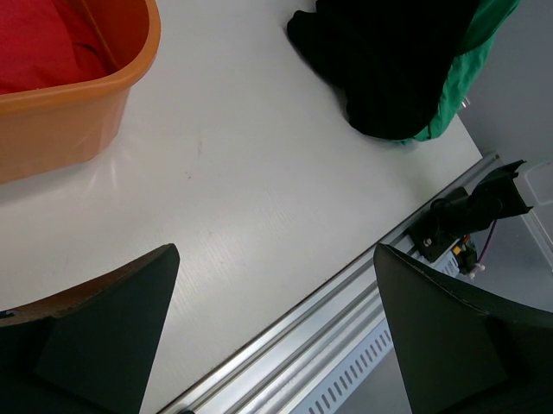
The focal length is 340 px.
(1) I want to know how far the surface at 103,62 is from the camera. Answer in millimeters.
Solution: 338
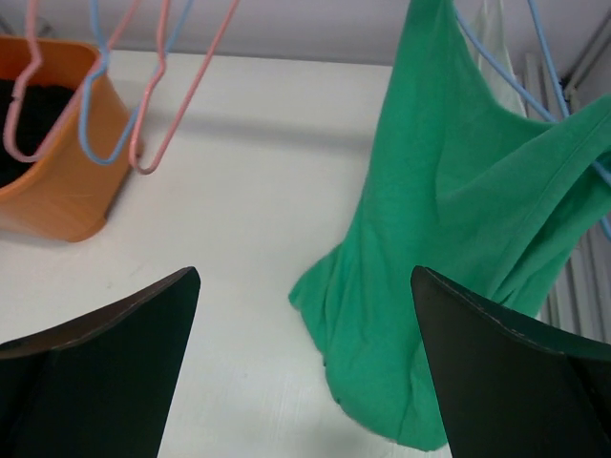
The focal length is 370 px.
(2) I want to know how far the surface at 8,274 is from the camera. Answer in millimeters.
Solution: 565
